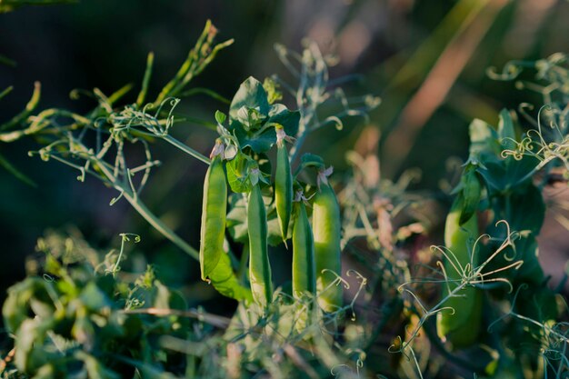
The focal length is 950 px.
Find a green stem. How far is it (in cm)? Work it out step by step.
Pixel: (150, 215)
Edge pixels: (98, 166), (198, 260)
Size in the image = sqrt((198 - 98)^2 + (260 - 166)^2) = 137 px
Physical size ≈ 6.4 cm
Depth = focal length * physical size / size in the image = 950 * 6.4 / 137 = 44.4 cm
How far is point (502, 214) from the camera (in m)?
0.466
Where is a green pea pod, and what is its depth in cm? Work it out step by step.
Pixel: (469, 295)
Edge pixels: (460, 195), (460, 346)
Size in the image = 346 - 195 = 151 px
Physical size ≈ 7.1 cm
Depth = focal length * physical size / size in the image = 950 * 7.1 / 151 = 44.7 cm
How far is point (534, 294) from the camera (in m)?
0.461
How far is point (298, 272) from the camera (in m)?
0.411
